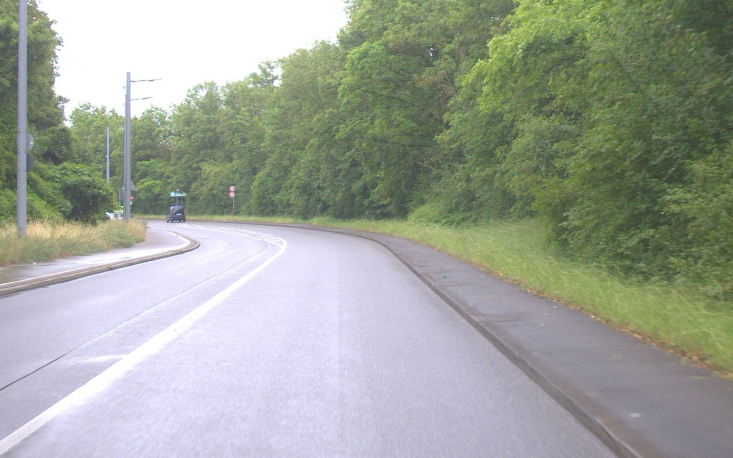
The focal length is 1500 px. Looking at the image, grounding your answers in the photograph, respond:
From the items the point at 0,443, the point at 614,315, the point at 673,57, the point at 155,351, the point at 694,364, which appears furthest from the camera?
the point at 673,57

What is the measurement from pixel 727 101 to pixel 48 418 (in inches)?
609

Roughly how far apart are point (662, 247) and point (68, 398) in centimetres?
1479

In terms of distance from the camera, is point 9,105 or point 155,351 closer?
point 155,351

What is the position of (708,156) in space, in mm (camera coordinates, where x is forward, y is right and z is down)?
(23513, 5340, -1116)

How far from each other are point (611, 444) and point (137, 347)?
7.89m

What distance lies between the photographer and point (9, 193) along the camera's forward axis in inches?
2389

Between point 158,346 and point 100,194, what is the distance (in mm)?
51496

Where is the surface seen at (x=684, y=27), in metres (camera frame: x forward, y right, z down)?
(24.82, 5.25, -3.30)

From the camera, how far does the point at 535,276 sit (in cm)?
2517

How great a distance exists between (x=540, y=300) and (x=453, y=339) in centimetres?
498

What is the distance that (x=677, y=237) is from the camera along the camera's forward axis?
2429cm

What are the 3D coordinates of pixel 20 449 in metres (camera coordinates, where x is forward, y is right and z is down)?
(9.50, -2.18, 1.38)

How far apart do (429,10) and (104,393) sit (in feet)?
222

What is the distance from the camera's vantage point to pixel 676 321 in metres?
14.4

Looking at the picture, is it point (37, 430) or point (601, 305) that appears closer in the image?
point (37, 430)

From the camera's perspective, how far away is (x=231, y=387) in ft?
41.3

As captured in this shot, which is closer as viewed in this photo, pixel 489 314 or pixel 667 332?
pixel 667 332

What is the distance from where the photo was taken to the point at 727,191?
2110cm

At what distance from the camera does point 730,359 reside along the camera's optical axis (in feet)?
40.3

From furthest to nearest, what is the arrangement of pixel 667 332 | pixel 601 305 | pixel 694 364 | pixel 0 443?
pixel 601 305
pixel 667 332
pixel 694 364
pixel 0 443

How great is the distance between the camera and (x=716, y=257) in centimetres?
2135

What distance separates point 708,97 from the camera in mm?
24137
